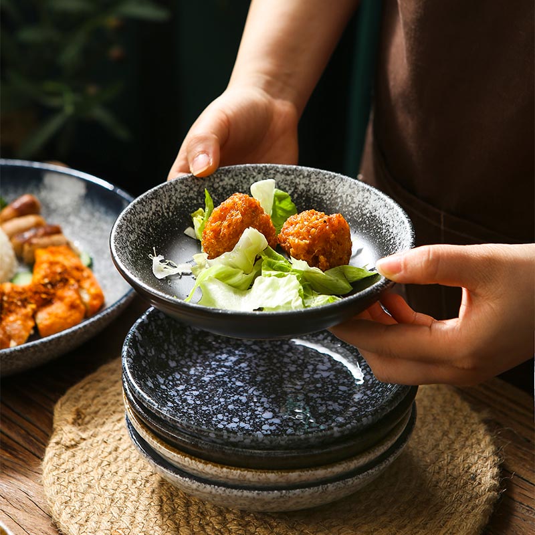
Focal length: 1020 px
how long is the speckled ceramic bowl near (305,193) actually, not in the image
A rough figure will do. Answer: 8 inches
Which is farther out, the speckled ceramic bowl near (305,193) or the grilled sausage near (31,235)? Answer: The grilled sausage
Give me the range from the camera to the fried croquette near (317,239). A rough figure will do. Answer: 26 inches
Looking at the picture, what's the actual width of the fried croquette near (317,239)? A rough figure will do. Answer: 2 inches
